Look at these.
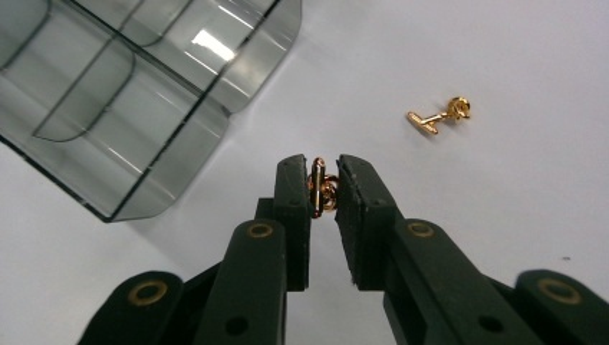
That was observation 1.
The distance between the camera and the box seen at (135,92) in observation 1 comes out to 16.1 centimeters.
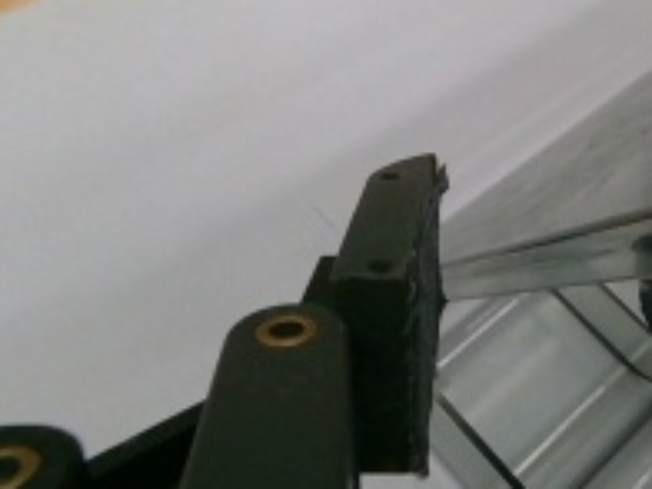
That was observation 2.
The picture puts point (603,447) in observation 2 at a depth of 19.6 centimeters.
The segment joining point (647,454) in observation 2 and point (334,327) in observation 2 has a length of 15.5 centimeters.
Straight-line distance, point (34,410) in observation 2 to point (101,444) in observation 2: 2.2 centimeters.
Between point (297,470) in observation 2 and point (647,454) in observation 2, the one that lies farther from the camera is point (647,454) in observation 2.
